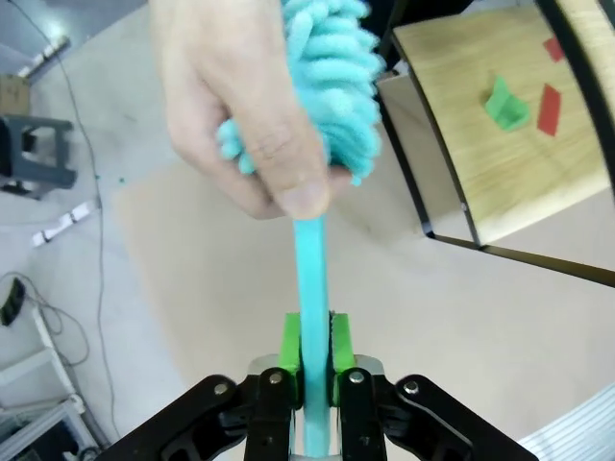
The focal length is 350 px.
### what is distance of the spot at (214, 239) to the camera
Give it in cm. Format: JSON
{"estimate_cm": 43.8}

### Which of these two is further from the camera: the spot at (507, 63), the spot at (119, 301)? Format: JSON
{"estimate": "spot at (119, 301)"}

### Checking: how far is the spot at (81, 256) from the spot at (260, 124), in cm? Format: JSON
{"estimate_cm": 169.5}

